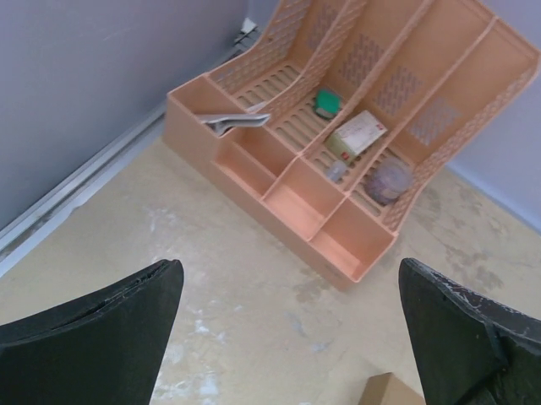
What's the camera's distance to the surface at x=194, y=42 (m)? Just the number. 0.577
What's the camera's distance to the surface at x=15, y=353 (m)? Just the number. 0.067
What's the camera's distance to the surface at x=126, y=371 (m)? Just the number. 0.106
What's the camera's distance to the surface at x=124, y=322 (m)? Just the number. 0.105
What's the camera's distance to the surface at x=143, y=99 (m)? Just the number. 0.526
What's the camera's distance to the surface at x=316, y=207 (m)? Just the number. 0.496
